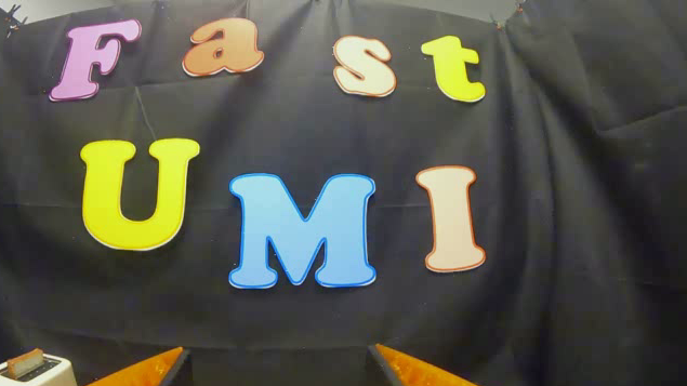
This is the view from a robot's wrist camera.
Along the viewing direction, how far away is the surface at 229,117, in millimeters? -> ~838 mm.
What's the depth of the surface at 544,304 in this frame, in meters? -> ~0.776 m.
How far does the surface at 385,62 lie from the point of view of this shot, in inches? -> ~37.6 in.
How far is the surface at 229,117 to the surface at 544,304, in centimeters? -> ~98.0 cm.
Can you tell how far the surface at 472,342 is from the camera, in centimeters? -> ~79.8 cm.
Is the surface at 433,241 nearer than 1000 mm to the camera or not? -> Yep.
